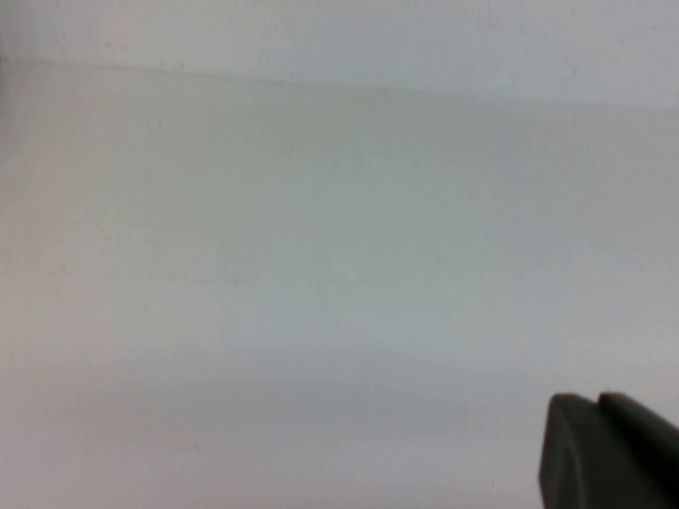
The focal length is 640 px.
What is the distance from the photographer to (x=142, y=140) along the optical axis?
1.533 ft

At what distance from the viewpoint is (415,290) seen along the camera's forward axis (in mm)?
373

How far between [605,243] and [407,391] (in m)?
0.195

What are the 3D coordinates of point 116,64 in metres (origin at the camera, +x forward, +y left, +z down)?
(0.550, 0.187, -0.173)

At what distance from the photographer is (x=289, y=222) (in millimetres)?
411

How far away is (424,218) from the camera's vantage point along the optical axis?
16.86 inches

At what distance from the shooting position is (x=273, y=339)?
333 millimetres

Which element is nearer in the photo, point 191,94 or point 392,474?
point 392,474

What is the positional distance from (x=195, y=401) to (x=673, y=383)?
243mm

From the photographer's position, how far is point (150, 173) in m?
0.437

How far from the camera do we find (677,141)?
0.547 m

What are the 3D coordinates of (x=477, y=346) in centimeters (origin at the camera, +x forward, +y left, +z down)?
(34.4, -7.5, 4.2)

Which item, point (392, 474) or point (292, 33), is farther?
point (292, 33)

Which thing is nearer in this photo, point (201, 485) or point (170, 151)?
point (201, 485)

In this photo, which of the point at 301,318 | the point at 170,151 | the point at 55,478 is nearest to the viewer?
the point at 55,478

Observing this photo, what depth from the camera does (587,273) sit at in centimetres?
40.1

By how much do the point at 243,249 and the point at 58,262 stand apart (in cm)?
10.2

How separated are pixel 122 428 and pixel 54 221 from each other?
16.2 centimetres

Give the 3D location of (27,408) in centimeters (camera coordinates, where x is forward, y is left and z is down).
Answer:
(28.9, 13.8, 6.2)

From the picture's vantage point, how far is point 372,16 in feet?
1.739

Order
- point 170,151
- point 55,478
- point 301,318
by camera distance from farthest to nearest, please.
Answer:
point 170,151
point 301,318
point 55,478

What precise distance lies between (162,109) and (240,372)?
0.272 meters

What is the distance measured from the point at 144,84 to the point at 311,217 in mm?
218
